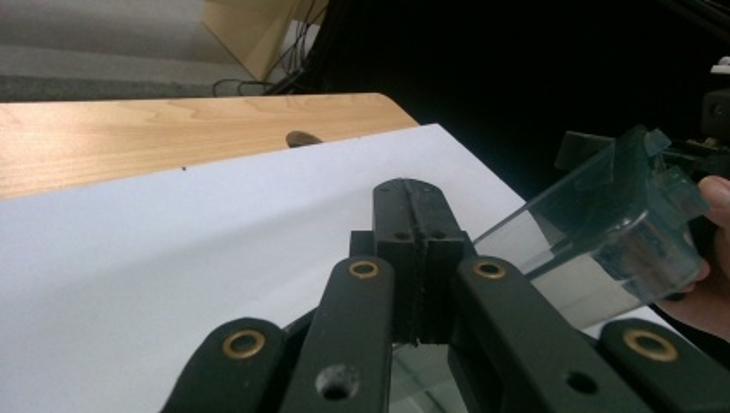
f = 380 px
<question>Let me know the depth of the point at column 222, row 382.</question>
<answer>The distance from the camera to the point at column 222, row 382 is 51mm.</answer>
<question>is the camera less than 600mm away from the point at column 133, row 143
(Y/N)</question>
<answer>Y.</answer>
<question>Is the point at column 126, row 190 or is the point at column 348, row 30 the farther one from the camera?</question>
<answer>Ranking the point at column 126, row 190 and the point at column 348, row 30 by depth, the farther comes out as the point at column 348, row 30.</answer>
